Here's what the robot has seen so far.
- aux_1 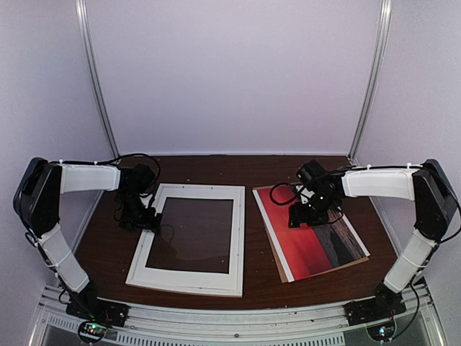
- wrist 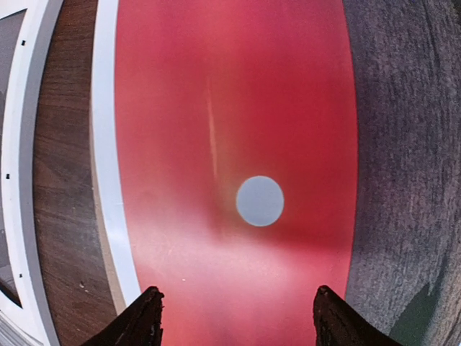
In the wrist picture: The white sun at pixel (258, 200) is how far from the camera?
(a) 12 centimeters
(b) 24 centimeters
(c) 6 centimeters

a

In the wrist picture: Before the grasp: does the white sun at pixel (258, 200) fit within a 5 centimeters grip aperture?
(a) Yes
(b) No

a

